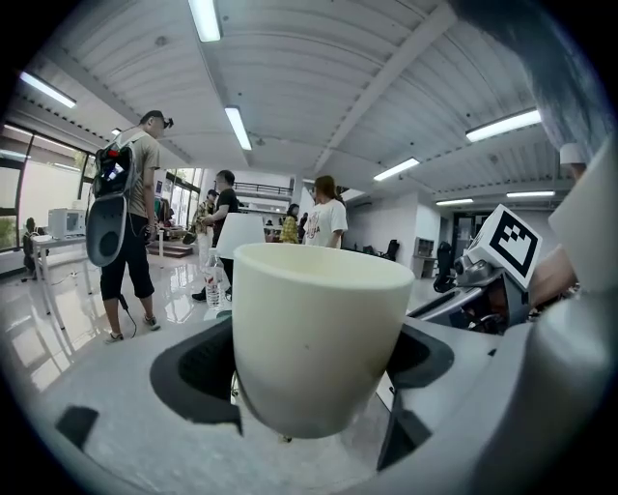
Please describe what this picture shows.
The picture is a wide-angle view of a bright indoor room with ceiling lights and several people standing in the background, while a cream-coloured cup occupies the centre foreground and a black-and-white square marker is visible at the right.
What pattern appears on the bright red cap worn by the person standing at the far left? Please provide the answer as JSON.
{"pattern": null, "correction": "The cap worn by the person at the far left is dark, not bright red."}
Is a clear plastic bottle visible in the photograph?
Yes, one is visible.
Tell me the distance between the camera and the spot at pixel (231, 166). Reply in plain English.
Its depth is about 12.0ft.
